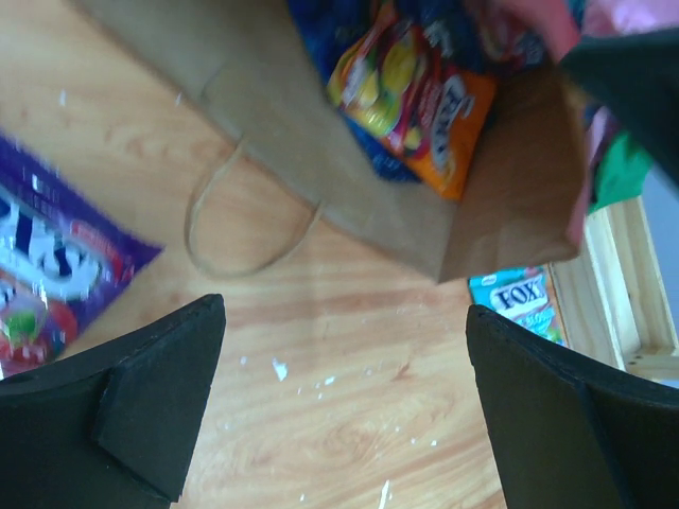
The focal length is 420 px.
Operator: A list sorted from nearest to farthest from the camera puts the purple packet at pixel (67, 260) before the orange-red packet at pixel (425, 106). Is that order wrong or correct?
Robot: Correct.
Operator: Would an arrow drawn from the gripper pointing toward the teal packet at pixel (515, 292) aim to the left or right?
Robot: Right.
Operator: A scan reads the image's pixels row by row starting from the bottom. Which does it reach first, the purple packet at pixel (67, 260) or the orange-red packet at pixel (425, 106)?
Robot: The purple packet.
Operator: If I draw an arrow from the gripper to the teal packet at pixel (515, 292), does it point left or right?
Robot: Right.
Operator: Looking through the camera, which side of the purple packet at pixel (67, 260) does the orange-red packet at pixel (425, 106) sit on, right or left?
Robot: Right.
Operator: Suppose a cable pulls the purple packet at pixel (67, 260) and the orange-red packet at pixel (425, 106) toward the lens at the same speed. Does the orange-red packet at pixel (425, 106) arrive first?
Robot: No.
